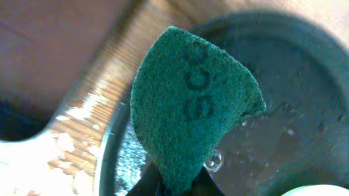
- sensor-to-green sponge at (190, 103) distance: 6.9 cm
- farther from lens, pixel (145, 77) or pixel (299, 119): pixel (299, 119)
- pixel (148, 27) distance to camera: 17.4 cm
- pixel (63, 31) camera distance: 15.3 cm
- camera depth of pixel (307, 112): 22.8 cm
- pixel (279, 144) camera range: 22.1 cm
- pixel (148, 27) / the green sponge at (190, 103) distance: 13.1 cm
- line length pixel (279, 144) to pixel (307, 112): 5.8 cm
